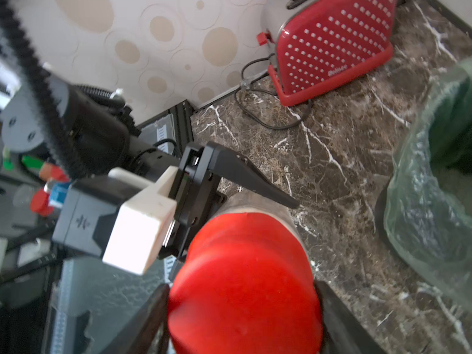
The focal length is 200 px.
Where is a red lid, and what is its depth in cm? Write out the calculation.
Position in the image: (244, 304)
Edges: (172, 286), (313, 286)
Size in pixels = 313 − 172 = 141 px
Actual size ≈ 5.5 cm
Distance = focal length × actual size ÷ size in pixels = 200 × 5.5 ÷ 141 = 7.8 cm
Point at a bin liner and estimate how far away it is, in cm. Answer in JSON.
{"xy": [471, 131], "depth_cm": 26.4}
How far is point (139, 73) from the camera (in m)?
0.593
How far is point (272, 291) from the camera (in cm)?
7.4
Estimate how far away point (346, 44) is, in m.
0.432
